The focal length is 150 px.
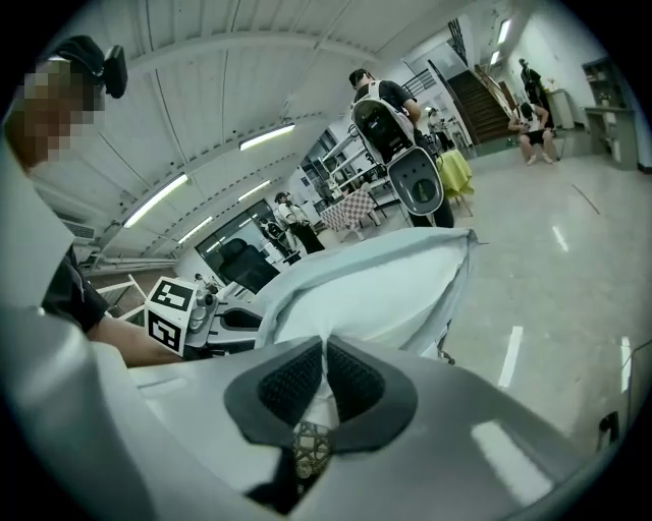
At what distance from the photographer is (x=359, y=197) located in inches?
98.58

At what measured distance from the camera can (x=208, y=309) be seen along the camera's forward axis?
19.7 cm

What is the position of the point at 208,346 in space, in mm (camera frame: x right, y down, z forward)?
(-157, 115, 162)

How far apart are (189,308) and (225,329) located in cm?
5.8

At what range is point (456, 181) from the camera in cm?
113.3

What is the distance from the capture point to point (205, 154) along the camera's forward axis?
191.3cm

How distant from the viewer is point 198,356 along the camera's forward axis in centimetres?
15.1

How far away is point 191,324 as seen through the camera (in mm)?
158

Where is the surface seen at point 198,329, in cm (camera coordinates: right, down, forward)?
(-17.1, 9.2, 16.2)

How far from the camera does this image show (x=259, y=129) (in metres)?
2.332

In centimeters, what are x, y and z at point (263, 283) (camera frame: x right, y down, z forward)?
(-63.5, 23.0, 150.7)

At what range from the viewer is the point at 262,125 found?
227.0 centimetres

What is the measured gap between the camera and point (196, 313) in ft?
0.574
